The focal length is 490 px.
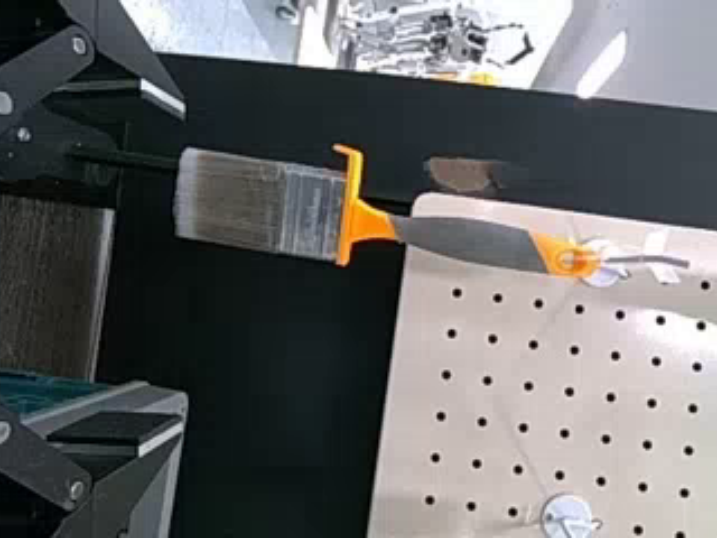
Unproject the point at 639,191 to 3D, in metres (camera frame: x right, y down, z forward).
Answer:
(0.227, -0.063, 0.370)

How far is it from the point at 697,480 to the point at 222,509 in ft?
1.21

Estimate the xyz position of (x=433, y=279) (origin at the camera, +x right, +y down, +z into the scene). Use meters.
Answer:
(0.053, 0.007, 0.339)

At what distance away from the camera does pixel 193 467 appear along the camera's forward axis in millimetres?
422

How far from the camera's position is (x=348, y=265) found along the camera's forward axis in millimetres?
406

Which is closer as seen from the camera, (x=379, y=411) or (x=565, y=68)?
(x=379, y=411)

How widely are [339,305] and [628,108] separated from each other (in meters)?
0.29

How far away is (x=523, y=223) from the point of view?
33.2 cm

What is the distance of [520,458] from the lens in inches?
12.81

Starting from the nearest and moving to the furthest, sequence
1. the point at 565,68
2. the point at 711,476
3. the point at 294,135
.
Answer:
1. the point at 711,476
2. the point at 294,135
3. the point at 565,68

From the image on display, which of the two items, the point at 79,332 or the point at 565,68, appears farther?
the point at 565,68

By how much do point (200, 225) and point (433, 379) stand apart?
0.18 metres

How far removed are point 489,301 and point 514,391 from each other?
0.07m

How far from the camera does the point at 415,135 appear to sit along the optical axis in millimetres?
393

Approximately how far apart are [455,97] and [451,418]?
9.88 inches

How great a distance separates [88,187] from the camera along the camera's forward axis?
415 millimetres

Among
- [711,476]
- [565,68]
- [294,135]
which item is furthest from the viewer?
[565,68]

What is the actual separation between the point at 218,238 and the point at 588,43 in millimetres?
2119

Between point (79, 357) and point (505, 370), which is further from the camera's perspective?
point (79, 357)

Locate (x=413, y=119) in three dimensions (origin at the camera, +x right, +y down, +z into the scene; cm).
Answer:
(4.6, -12.2, 39.3)

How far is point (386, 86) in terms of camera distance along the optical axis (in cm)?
39.6

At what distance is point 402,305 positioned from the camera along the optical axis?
1.117 ft

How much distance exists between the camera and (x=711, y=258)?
1.046ft
